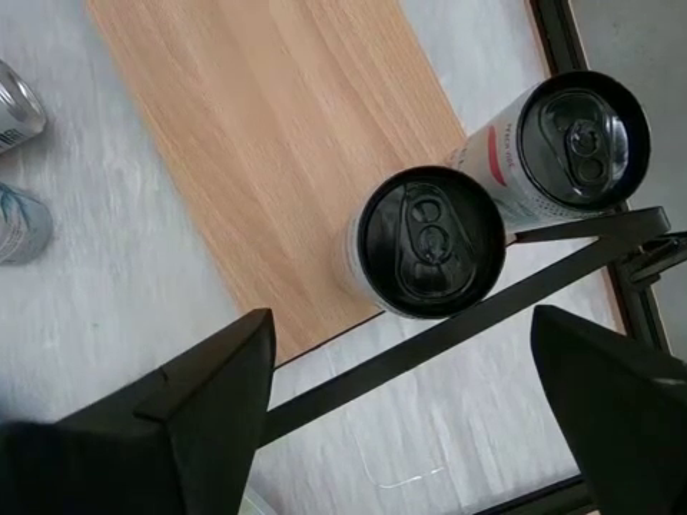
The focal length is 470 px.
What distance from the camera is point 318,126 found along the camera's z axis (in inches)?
12.54

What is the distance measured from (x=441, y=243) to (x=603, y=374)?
8.9 centimetres

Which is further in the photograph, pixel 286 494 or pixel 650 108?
pixel 650 108

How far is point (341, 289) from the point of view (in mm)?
313

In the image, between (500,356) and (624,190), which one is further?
(500,356)

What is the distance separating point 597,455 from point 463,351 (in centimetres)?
29.0

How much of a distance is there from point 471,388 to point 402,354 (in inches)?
8.33

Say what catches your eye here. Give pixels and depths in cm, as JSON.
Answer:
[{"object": "dark-topped can", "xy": [428, 242], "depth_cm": 16.3}]

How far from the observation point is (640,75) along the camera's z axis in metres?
1.301

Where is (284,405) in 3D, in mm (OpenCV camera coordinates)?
(-23, 58, 184)

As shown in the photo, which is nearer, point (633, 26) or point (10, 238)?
point (10, 238)

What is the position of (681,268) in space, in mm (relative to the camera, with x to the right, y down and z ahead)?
(963, 31, 1284)

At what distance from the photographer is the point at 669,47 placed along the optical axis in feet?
4.310

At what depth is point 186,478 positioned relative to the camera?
0.212 ft

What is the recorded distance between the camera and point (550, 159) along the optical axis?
17.1cm

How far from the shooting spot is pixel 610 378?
0.077m

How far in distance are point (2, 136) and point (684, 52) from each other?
5.473 ft

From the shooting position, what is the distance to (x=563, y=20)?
37.2cm
